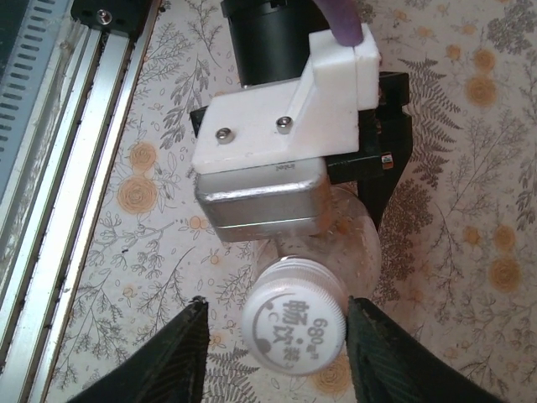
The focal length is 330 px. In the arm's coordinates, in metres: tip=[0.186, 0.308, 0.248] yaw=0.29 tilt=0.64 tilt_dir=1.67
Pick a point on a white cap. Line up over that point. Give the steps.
White cap: pixel (294, 327)
Going straight down, the gripper lands at: (276, 314)
Gap right in the image ~ 0.004 m
Gap up in the image ~ -0.003 m
Image right, in the arm's axes = (cos(yaw), sin(yaw)) = (cos(0.29), sin(0.29)) = (0.958, 0.286)
Image up, in the arm's axes = (-sin(yaw), cos(yaw)) = (-0.286, 0.958)
Move = gap right * image right + gap up * image up = 0.004 * (0.958, 0.286) + (-0.003) * (-0.286, 0.958) = (0.005, -0.002) m
Goal = tip + move = (0.186, 0.308) + (0.005, -0.002) = (0.191, 0.306) m
Distance to move = sqrt(0.005**2 + (-0.002)**2) = 0.005 m
Lined up before the move (within 0.02 m)? 0.005 < 0.02, so yes
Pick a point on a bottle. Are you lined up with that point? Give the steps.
Bottle: pixel (308, 276)
Going straight down, the gripper lands at: (276, 314)
Gap right in the image ~ 0.008 m
Gap up in the image ~ 0.011 m
Image right, in the arm's axes = (cos(yaw), sin(yaw)) = (cos(0.29), sin(0.29)) = (0.958, 0.286)
Image up, in the arm's axes = (-sin(yaw), cos(yaw)) = (-0.286, 0.958)
Move = gap right * image right + gap up * image up = 0.008 * (0.958, 0.286) + 0.011 * (-0.286, 0.958) = (0.005, 0.013) m
Goal = tip + move = (0.186, 0.308) + (0.005, 0.013) = (0.191, 0.321) m
Distance to move = sqrt(0.005**2 + 0.013**2) = 0.014 m
Lined up (within 0.02 m)? 0.014 < 0.02, so yes
